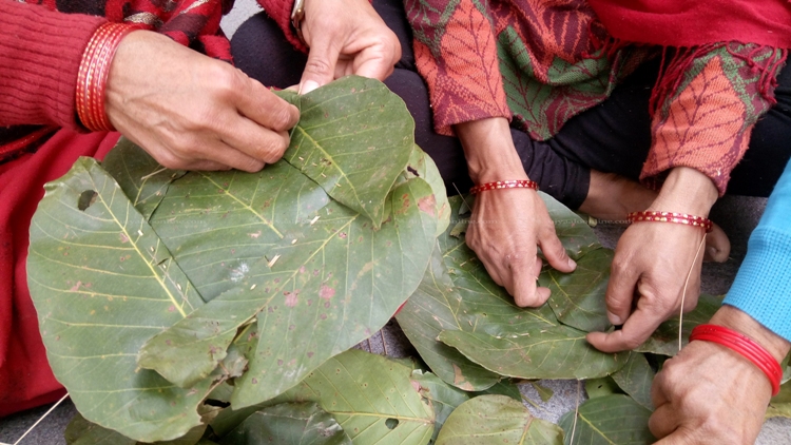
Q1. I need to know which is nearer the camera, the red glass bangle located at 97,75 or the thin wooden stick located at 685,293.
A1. The red glass bangle is in front.

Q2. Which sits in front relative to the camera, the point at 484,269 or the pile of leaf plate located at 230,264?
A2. The nearer one is the pile of leaf plate located at 230,264.

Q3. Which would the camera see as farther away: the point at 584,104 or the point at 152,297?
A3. The point at 584,104 is deeper.

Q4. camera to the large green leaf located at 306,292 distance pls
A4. Around 40.3 centimetres.

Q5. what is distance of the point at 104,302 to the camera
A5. It's 40.4 centimetres away.

